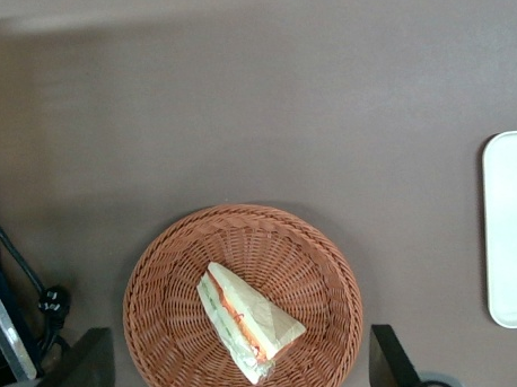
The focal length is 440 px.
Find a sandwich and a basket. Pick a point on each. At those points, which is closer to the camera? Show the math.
Sandwich: at (247, 322), depth ≈ 48.8 cm
Basket: at (166, 270), depth ≈ 56.0 cm
Depths: 48.8 < 56.0
Answer: sandwich
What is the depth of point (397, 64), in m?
0.547
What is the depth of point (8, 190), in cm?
56.2
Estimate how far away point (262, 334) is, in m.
0.474
